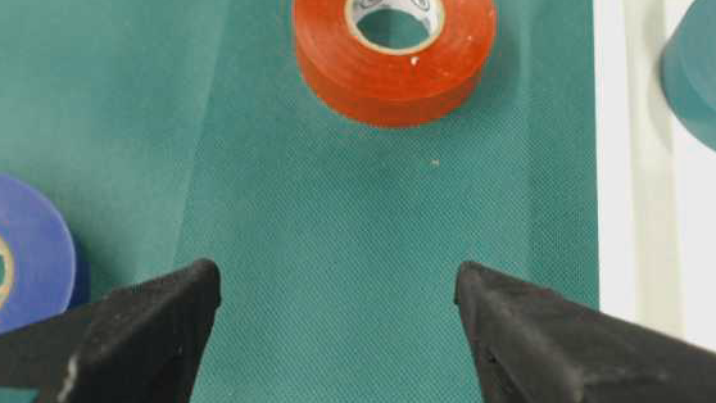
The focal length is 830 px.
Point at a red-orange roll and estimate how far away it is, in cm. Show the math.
Location: (332, 49)
Edge pixels: (294, 30), (495, 30)
Size in the image = 495 - 294 = 201 px
Real size ≈ 7.3 cm
Distance from the camera = focal length × real size / size in the image = 830 × 7.3 / 201 = 30.1 cm
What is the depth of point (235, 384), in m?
0.27
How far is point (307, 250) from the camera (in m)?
0.29
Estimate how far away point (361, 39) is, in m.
0.30
